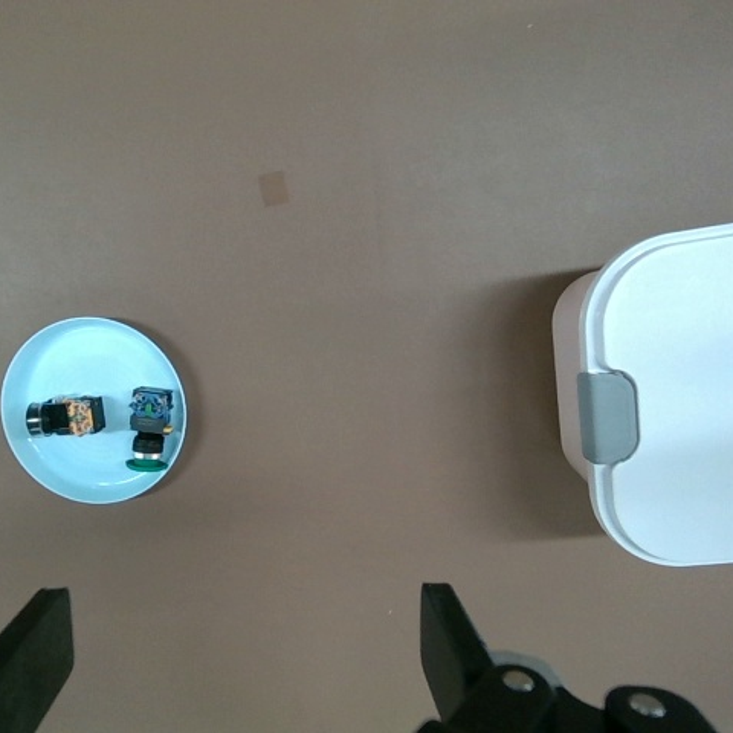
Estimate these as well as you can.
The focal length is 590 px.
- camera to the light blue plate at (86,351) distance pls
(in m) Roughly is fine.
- 0.58 m.
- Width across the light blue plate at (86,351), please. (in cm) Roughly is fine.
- 19 cm.
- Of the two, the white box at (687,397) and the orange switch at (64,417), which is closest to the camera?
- The white box.
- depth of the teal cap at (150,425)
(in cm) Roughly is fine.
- 56 cm.
